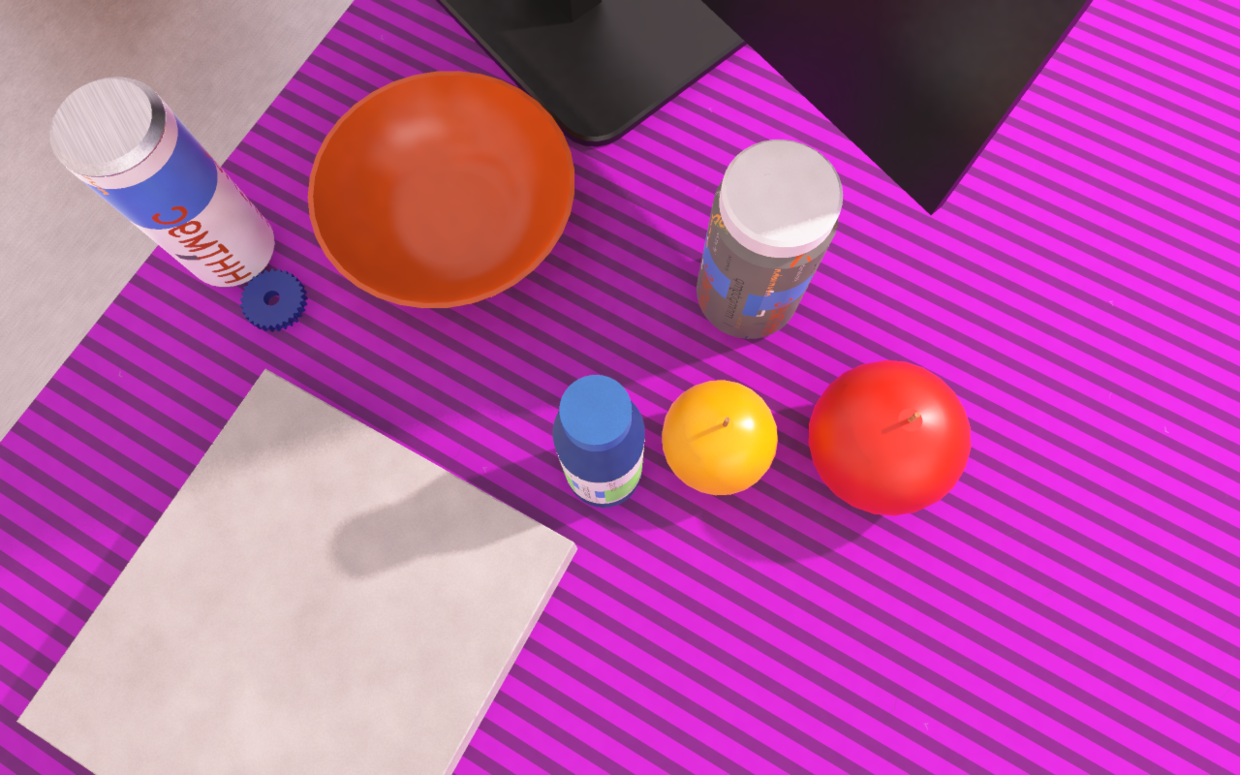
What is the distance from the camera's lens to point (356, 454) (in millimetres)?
439

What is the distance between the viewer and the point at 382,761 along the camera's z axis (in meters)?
0.396

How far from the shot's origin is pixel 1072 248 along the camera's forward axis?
507mm

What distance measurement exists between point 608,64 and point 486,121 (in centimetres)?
9.0

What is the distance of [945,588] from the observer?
17.72 inches

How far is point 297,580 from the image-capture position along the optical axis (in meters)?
0.420

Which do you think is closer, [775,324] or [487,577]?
[487,577]

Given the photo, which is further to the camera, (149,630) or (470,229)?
(470,229)

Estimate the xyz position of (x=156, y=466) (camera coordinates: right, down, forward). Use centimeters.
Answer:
(-26.3, 4.5, 47.3)

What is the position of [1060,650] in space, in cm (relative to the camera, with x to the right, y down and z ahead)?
(23.3, 13.9, 44.0)

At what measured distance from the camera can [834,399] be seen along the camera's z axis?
421mm

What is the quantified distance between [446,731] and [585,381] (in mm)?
189

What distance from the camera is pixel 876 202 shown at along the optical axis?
1.695 feet

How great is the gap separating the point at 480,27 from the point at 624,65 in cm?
9.9

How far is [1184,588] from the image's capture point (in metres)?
0.449

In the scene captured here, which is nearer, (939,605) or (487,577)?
(487,577)

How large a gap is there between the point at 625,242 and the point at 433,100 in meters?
0.145
